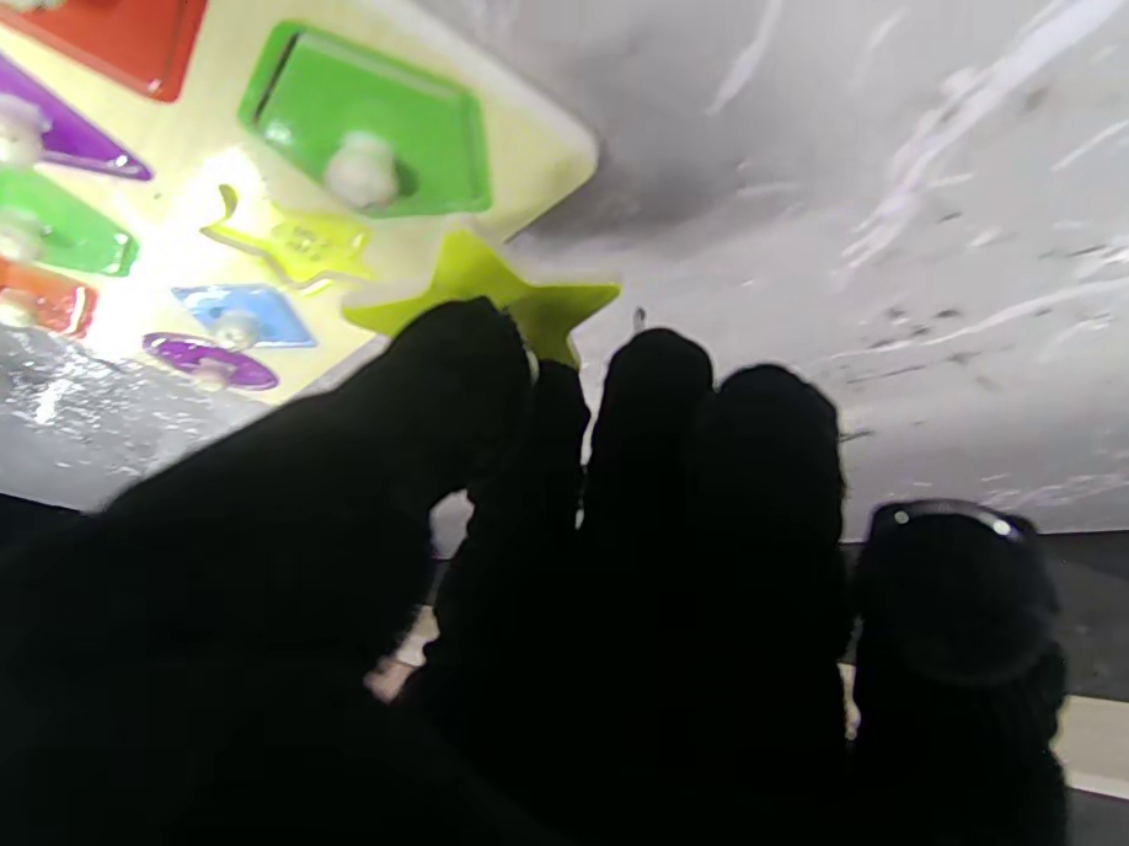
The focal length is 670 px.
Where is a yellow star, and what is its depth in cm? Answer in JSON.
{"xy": [312, 247], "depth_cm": 17.0}
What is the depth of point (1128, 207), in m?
0.124
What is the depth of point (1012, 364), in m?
0.184
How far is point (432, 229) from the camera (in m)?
0.155
